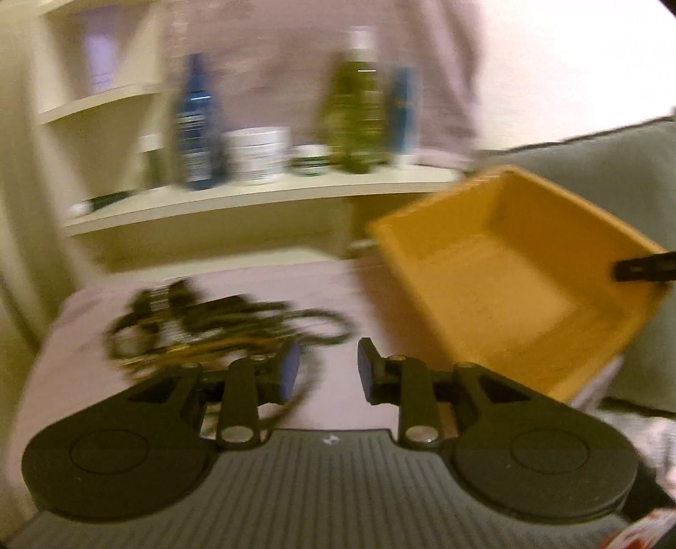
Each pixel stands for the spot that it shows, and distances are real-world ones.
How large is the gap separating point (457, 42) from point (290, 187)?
31.3 cm

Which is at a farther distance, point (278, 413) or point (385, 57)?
point (385, 57)

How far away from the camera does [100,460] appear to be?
0.137 ft

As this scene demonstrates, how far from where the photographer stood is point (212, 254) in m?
0.39

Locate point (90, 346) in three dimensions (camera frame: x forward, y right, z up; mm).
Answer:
(234, -234, -74)

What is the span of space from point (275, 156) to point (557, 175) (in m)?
0.34

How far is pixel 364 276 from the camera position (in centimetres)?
34.9

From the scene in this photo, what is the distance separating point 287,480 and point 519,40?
65.4 centimetres

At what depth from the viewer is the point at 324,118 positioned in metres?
0.35

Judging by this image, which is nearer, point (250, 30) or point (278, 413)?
point (278, 413)

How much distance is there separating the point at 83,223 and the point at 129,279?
0.10 m

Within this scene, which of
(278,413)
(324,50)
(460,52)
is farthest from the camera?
(460,52)

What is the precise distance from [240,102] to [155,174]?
0.13m

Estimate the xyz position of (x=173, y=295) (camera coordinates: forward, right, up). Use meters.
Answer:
(0.265, -0.145, -0.023)

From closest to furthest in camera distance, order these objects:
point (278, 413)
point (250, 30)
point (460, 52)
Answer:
point (278, 413), point (250, 30), point (460, 52)

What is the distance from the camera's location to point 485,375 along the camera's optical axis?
8.1cm

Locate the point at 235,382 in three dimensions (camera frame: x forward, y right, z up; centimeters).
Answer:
(8.3, -2.7, -3.2)

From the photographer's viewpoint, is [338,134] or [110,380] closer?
[110,380]

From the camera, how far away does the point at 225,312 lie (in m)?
0.26

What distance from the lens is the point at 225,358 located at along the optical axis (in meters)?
0.24

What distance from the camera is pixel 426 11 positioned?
28.8 cm

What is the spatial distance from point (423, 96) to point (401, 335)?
0.31 meters

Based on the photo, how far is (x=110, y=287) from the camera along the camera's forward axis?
12.28 inches
